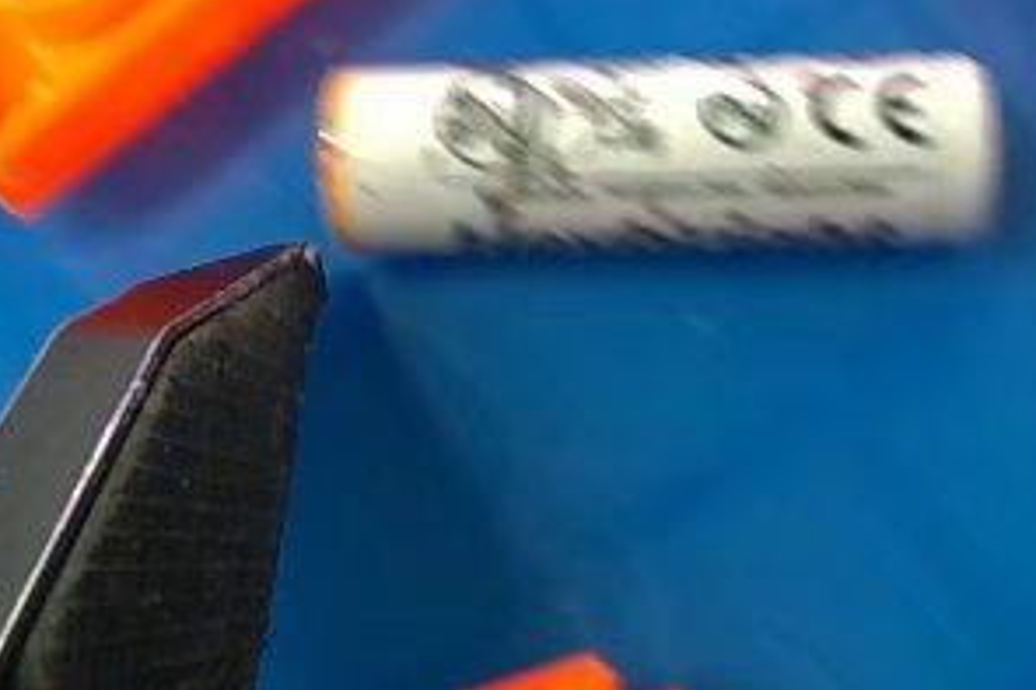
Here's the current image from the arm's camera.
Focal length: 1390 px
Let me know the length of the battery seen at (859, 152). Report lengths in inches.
~2 in

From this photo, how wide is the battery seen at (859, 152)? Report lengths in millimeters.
~14 mm

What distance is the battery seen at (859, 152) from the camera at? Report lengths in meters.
~0.10 m

